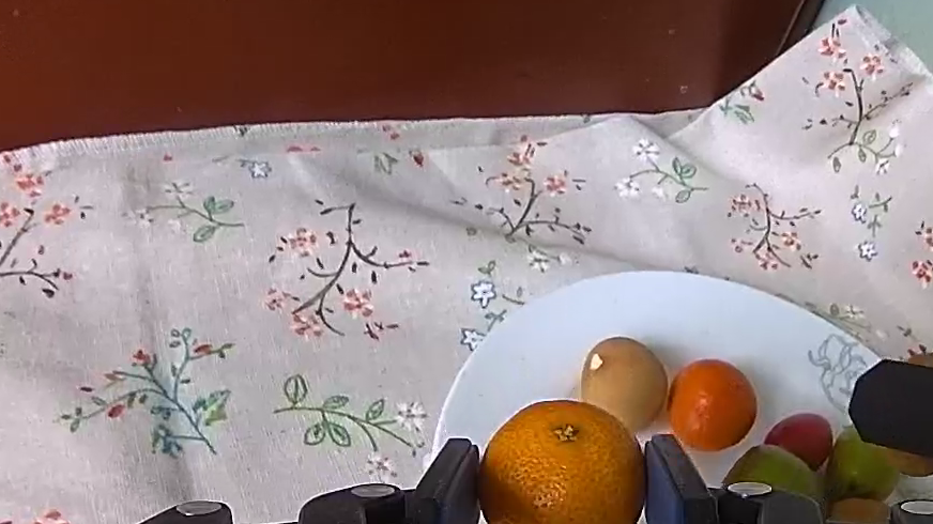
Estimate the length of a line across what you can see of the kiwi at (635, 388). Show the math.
Physical size ≈ 2.9 cm
Edge pixels: (587, 355), (663, 407)
Apparent size = sqrt((663 - 587)^2 + (407 - 355)^2) = 92 px
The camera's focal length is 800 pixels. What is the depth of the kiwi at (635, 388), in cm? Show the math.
Distance = focal length * physical size / apparent size = 800 * 2.9 / 92 = 25.2 cm
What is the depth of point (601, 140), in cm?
36.1
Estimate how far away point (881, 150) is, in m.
0.356
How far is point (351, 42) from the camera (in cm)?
28.9
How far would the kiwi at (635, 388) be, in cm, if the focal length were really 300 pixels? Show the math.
Distance = focal length * physical size / apparent size = 300 * 2.9 / 92 = 9.5 cm
